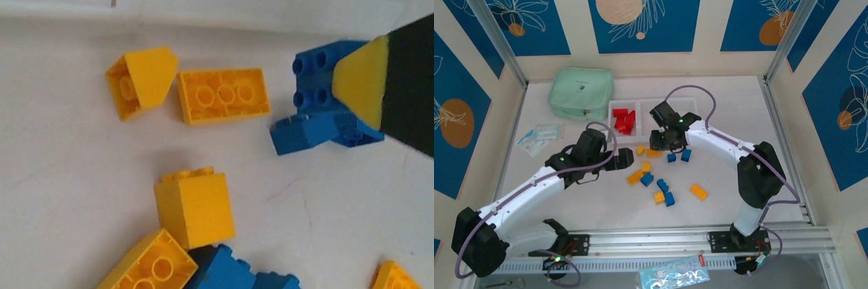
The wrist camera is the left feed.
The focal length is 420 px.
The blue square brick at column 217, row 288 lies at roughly nine inches from the camera.
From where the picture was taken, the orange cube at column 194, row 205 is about nine inches away.
